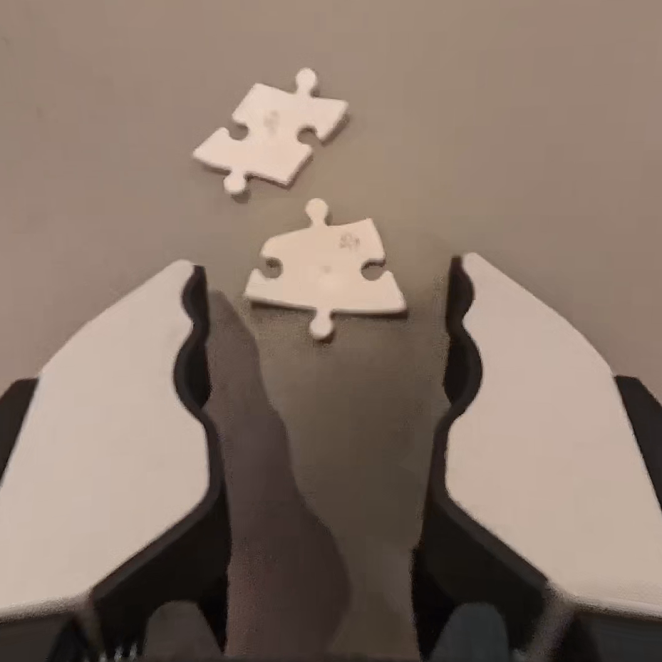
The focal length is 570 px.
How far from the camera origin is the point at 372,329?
0.480 feet

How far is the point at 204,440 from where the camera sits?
3.15 inches

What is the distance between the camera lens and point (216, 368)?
15.0cm

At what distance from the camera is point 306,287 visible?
0.148 meters

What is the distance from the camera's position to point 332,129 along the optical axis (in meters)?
0.154

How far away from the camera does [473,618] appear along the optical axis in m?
0.060

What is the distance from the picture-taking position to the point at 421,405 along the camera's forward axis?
0.142 metres

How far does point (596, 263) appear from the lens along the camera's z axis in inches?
5.57

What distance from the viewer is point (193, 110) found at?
0.163 m
